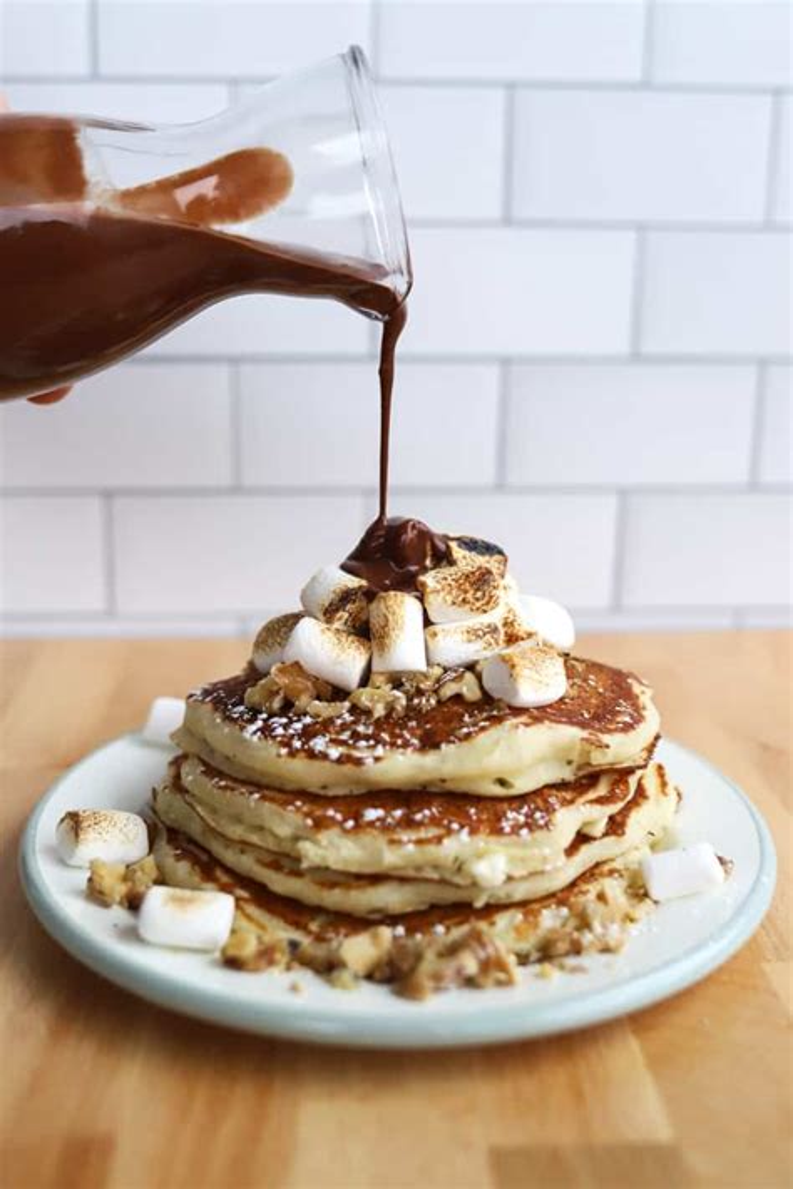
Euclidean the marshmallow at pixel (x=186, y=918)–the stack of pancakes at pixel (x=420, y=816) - 71 millimeters
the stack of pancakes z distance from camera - 524 millimeters
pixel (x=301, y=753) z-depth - 537 millimeters
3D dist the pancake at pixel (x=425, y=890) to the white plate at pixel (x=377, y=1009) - 53 millimeters
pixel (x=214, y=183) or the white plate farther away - pixel (x=214, y=183)
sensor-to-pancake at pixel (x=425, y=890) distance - 520 millimeters
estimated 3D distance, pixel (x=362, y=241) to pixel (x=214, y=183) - 46 millimeters
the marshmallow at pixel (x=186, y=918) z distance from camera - 499 millimeters
